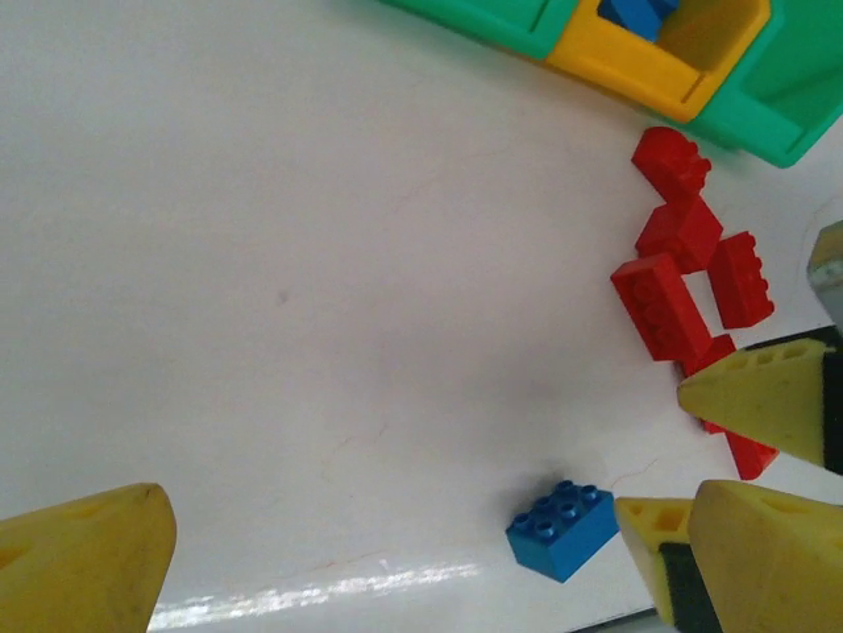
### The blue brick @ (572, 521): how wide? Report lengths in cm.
3.5cm

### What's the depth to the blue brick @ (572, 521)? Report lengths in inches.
9.7in

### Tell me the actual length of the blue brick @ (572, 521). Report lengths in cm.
5.3cm

